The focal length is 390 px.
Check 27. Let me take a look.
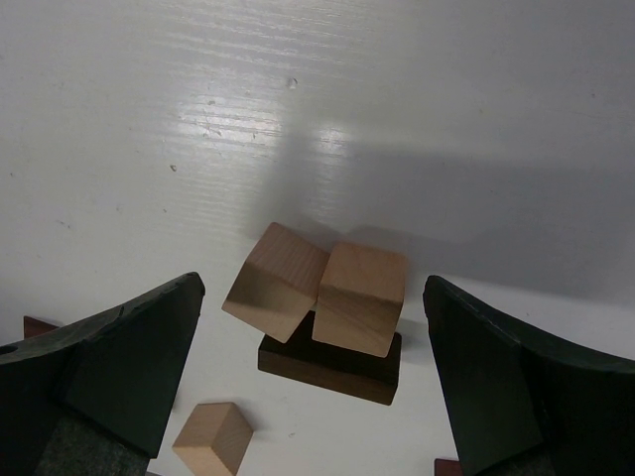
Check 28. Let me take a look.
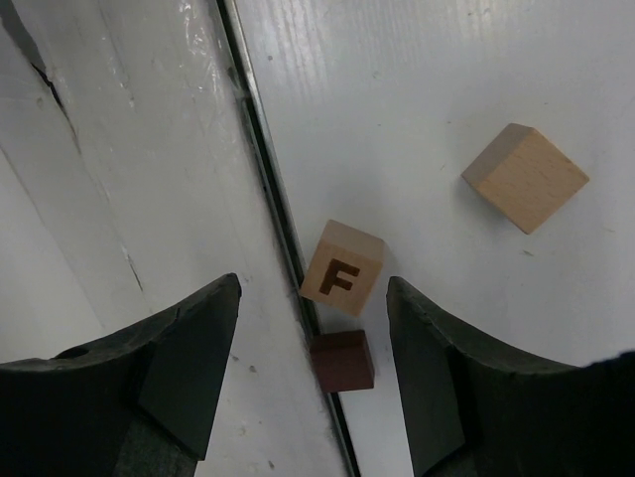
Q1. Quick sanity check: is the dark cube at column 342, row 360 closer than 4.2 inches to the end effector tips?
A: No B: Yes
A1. B

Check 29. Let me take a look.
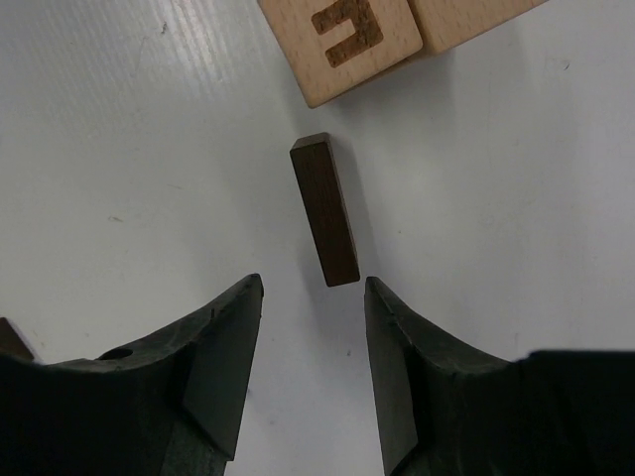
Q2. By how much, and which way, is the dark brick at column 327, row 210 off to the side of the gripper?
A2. right by 0.2 inches

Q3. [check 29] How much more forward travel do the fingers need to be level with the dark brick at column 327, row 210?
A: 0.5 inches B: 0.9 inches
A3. B

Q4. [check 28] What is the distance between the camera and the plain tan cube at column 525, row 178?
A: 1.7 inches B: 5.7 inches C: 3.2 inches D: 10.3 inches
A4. B

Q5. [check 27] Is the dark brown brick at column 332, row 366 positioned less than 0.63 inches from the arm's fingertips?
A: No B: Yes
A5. A

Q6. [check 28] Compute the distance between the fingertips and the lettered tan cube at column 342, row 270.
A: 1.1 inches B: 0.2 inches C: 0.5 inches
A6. A

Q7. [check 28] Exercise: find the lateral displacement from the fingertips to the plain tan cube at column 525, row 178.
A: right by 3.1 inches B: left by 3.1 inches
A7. A

